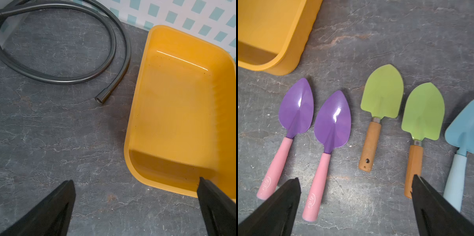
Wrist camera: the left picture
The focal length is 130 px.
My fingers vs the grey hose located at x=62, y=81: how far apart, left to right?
Left: 15.4 cm.
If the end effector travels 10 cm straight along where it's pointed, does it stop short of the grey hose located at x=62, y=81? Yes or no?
Yes.
